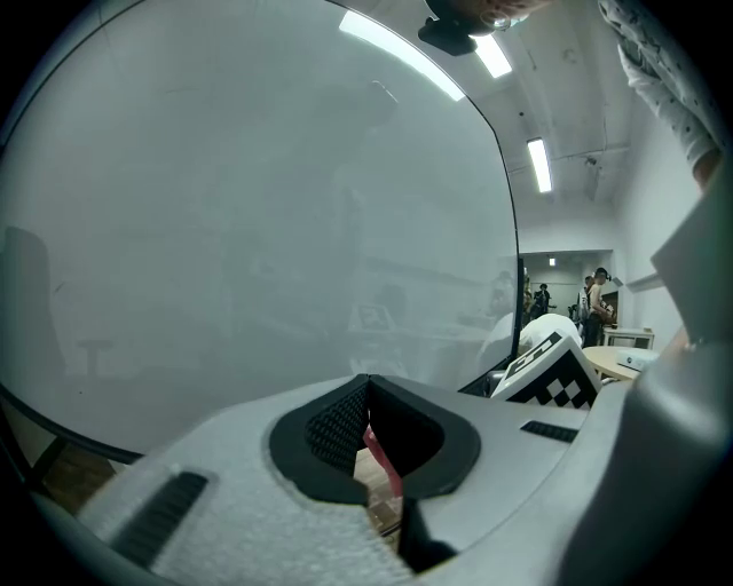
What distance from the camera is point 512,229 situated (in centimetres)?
41.8

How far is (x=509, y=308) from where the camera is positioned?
0.403 metres

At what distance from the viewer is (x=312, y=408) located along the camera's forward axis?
0.214ft

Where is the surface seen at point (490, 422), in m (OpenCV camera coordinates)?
(0.046, 0.049, 0.046)

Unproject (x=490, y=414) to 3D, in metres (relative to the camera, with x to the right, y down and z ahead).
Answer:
(0.049, 0.049, 0.051)

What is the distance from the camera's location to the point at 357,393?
87 millimetres

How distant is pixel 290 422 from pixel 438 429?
0.056m

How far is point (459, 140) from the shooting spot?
284mm

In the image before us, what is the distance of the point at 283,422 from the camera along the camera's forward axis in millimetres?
54

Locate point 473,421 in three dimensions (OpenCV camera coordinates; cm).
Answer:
(4.0, 4.9, 5.0)

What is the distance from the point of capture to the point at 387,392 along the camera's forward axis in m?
0.082

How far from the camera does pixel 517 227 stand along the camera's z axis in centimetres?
44.5

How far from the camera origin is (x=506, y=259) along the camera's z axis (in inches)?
15.10
